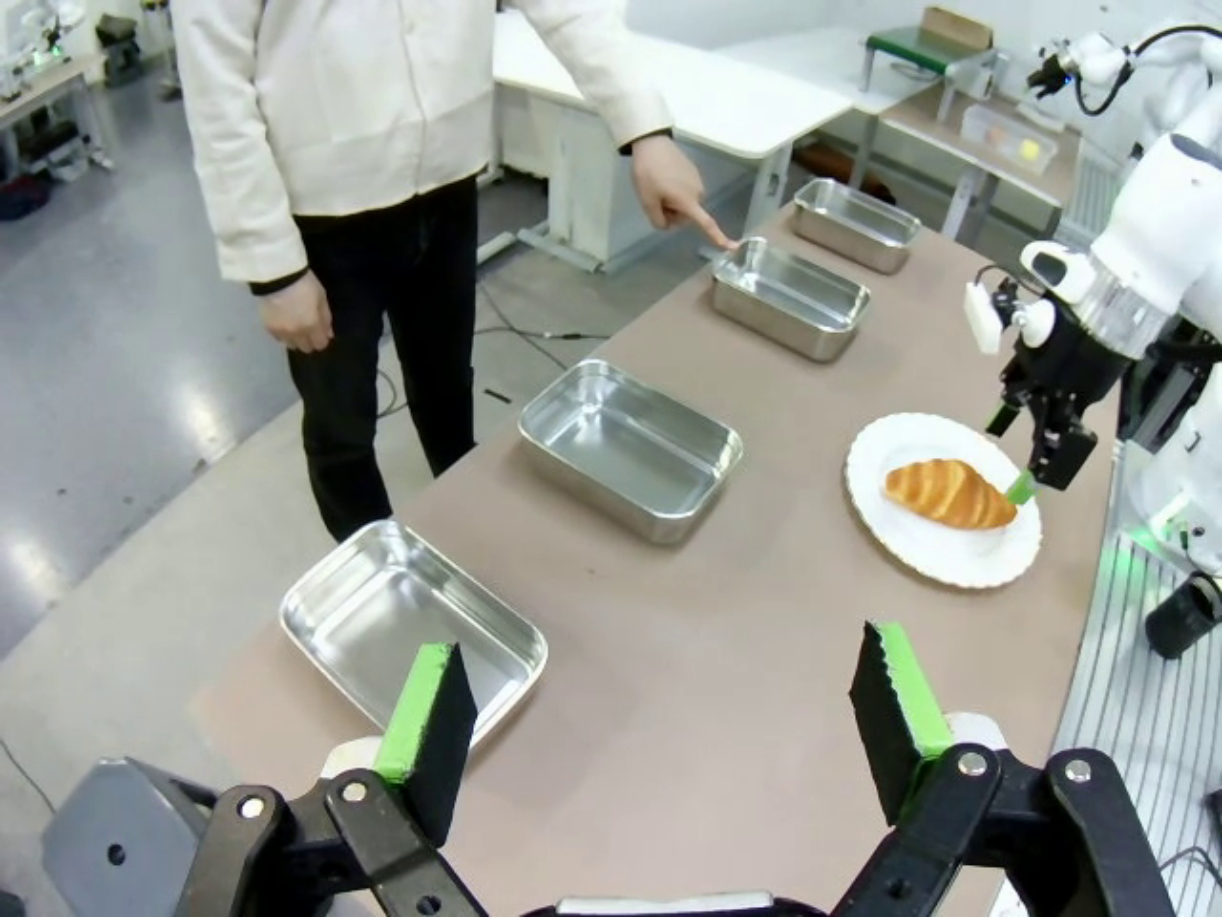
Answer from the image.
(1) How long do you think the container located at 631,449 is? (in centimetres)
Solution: 18.6 cm.
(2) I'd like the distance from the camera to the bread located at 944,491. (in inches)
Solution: 24.3 in.
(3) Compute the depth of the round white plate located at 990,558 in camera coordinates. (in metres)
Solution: 0.602 m.
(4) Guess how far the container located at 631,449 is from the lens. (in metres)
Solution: 0.664 m.
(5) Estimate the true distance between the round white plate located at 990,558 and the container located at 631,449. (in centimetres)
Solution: 37.0 cm.
